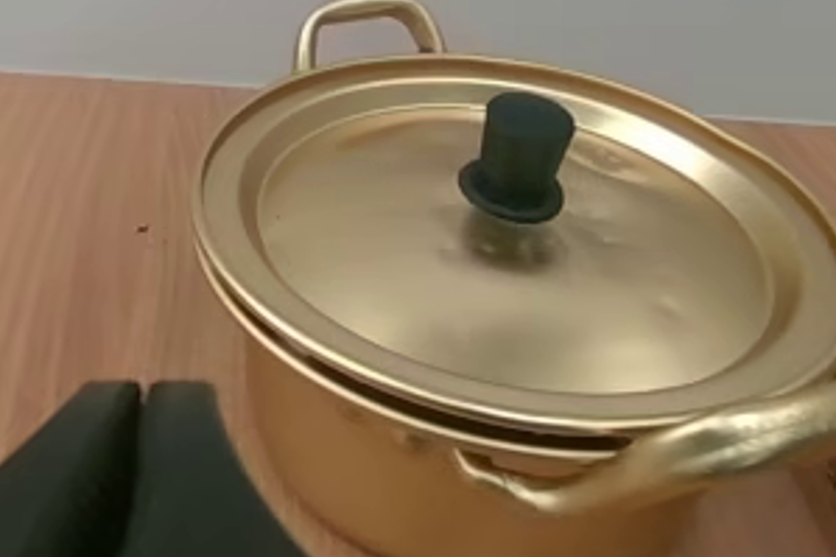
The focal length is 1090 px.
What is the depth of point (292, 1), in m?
0.475
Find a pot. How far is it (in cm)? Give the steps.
Location: (535, 306)
Edge pixels: (197, 198), (835, 455)
Span in pixels = √((835 - 197)² + (455 - 198)²) = 688 px
Real span ≈ 15.6 cm
Distance from the camera = focal length · real span / span in pixels = 1090 · 15.6 / 688 = 24.7 cm
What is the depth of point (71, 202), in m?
0.410
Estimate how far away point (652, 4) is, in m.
0.470
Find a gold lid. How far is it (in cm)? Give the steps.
Location: (689, 286)
Edge pixels: (225, 129), (831, 370)
Span in pixels = √((831 - 225)² + (370 - 129)²) = 652 px
Real span ≈ 16.6 cm
Distance from the camera = focal length · real span / span in pixels = 1090 · 16.6 / 652 = 27.8 cm
